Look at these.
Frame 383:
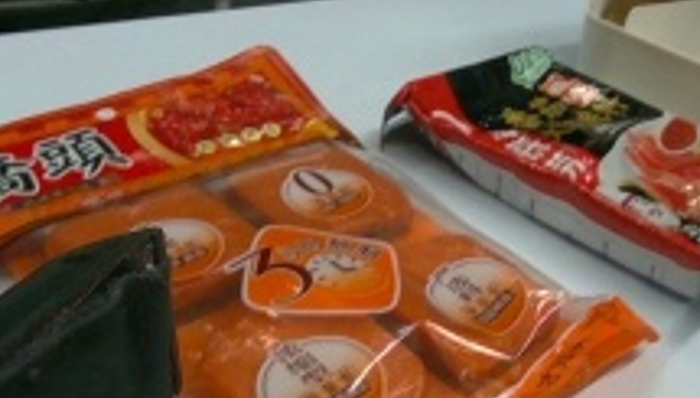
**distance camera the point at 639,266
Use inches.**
11.2

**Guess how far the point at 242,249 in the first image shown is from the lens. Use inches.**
9.6

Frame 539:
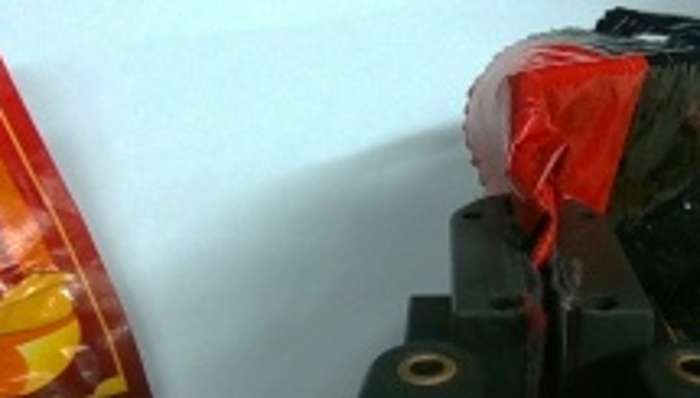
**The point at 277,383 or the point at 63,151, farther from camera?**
point at 63,151

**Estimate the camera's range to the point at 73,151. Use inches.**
6.9

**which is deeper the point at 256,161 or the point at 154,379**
point at 256,161

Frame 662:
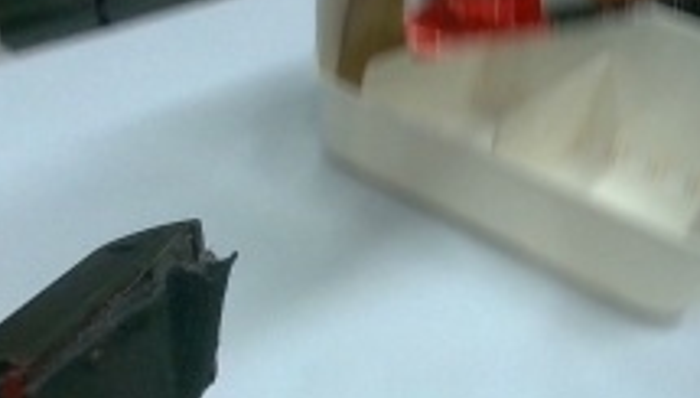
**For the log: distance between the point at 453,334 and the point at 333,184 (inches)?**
4.6

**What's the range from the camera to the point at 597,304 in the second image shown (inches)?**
3.0

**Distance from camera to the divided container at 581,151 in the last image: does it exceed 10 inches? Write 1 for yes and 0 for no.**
1

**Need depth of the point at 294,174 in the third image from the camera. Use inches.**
14.9

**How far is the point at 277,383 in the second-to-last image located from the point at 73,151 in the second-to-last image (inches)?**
2.9

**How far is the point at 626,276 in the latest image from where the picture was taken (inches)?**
11.6

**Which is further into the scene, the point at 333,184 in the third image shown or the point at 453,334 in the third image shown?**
point at 333,184 in the third image shown

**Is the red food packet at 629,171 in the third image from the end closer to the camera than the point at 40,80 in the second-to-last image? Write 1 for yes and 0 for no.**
0

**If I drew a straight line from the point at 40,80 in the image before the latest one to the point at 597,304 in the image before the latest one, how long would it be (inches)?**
6.2

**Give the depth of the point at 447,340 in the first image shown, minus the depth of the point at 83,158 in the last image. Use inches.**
-6.3

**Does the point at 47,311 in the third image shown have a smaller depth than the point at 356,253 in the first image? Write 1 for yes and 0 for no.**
1

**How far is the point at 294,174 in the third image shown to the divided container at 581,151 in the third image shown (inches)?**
6.5

